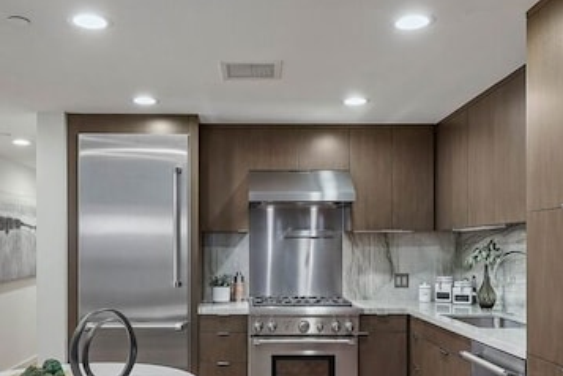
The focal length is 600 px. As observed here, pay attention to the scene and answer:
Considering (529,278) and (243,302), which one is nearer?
(529,278)

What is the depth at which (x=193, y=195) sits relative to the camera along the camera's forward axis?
14.5 feet

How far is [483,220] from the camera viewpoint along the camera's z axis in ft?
12.8

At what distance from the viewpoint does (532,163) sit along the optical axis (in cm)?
255

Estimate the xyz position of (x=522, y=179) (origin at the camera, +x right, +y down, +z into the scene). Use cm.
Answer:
(131, -4, 336)

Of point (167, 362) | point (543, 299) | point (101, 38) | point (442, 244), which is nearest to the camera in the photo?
point (543, 299)

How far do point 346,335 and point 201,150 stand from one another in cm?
183

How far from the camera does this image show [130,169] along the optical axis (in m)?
4.37

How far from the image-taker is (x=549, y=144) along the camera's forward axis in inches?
95.0

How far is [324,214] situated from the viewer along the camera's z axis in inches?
198

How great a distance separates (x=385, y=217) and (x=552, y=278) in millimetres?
2534

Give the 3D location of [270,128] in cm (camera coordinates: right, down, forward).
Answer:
(-9, -46, 484)

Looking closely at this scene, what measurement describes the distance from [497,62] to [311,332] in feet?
7.16

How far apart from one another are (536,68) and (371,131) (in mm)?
2383

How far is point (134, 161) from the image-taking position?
4379mm

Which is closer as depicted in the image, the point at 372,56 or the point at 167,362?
the point at 372,56

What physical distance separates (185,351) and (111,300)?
657 millimetres

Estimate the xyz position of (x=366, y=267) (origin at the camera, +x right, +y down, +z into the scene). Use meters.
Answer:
(0.72, 0.68, 5.10)

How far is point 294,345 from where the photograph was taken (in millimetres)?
4306

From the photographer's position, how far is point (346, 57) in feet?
10.4

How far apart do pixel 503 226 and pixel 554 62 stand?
77.8 inches

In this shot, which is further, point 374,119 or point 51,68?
point 374,119

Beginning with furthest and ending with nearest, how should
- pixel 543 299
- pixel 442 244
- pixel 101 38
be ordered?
pixel 442 244
pixel 101 38
pixel 543 299
